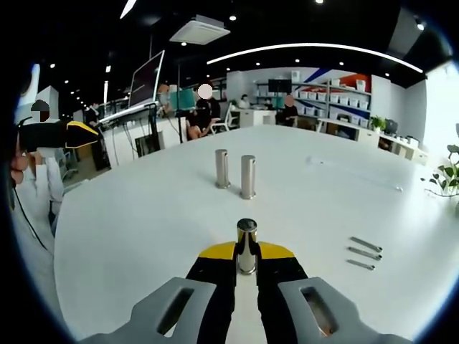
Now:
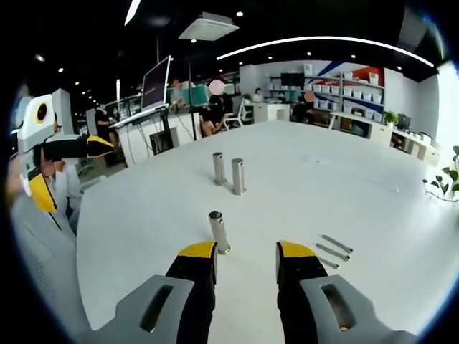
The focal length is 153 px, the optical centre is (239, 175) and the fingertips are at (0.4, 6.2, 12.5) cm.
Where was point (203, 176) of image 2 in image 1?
[202, 178]
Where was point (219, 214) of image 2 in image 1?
[253, 223]
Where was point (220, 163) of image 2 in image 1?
[224, 162]
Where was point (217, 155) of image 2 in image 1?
[221, 152]
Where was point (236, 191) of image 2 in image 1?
[244, 195]
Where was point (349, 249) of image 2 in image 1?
[378, 248]
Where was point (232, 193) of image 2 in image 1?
[239, 197]
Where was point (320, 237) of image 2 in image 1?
[349, 240]
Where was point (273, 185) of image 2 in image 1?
[284, 188]
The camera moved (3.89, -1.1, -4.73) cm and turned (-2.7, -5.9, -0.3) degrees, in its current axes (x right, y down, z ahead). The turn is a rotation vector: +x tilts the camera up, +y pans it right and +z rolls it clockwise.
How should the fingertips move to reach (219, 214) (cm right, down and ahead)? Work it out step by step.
Match in image 1: (253, 223)
Lens distortion: small
With the camera's turn undone = (253, 223) rotated by (2.7, 5.9, 0.3) degrees = (269, 216)
Disparity in x = 269 - 219 = 50 px
Pixels from centre = 269 - 239 = 30 px
Depth = (focal length * move right - pixels from centre * move ahead) / disparity = (153 * 3.89 - 30 * (-4.73)) / 50 = (595.17 - (-141.9)) / 50 = 737.07 / 50 = 14.7 cm
Right of the camera ~ -1.9 cm
Down from the camera ~ 3.9 cm
Offset = (right, down, depth) - fingertips = (-1.9, 3.9, 14.7) - (0.4, 6.2, 12.5) = (-2.3, -2.3, 2.2) cm
Would the fingertips close on that exact spot? no
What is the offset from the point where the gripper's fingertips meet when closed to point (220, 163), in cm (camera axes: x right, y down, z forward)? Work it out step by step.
Match in image 1: (224, 162)
Lens distortion: small
With the camera's turn undone = (224, 162) rotated by (2.7, 5.9, 0.3) degrees = (240, 155)
Disparity in x = 240 - 220 = 20 px
Pixels from centre = 240 - 239 = 1 px
Depth = (focal length * move right - pixels from centre * move ahead) / disparity = (153 * 3.89 - 1 * (-4.73)) / 20 = (595.17 - (-4.73)) / 20 = 599.9 / 20 = 30.0 cm
Right of the camera = (x - centre x) * depth / focal length = (220 - 239) * 30.0 / 153 = -3.7 cm
Down from the camera = (y - centre y) * depth / focal length = (163 - 175) * 30.0 / 153 = -2.4 cm
Offset = (right, down, depth) - fingertips = (-3.7, -2.4, 30.0) - (0.4, 6.2, 12.5) = (-4.1, -8.6, 17.5) cm
Would the fingertips close on that exact spot? no
